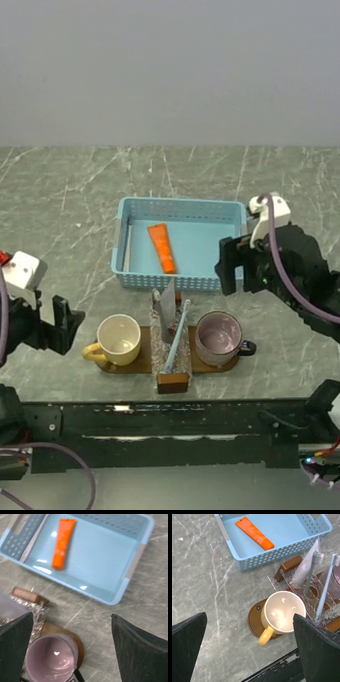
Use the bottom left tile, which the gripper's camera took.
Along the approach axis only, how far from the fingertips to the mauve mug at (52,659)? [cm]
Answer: 2.8 cm
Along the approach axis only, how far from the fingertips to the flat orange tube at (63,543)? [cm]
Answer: 27.3 cm
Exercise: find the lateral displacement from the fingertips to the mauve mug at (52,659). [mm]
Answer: left 49 mm
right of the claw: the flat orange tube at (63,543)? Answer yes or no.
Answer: no
